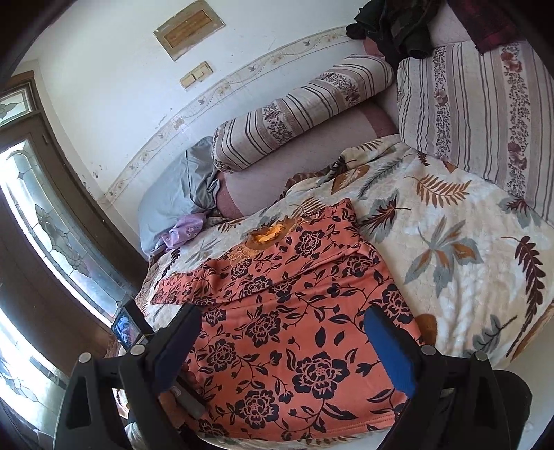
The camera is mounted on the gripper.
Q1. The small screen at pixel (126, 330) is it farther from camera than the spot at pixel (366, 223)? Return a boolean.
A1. False

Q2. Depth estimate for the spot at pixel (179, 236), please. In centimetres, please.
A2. 81.4 centimetres

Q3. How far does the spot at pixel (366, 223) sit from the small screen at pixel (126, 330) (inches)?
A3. 20.2 inches

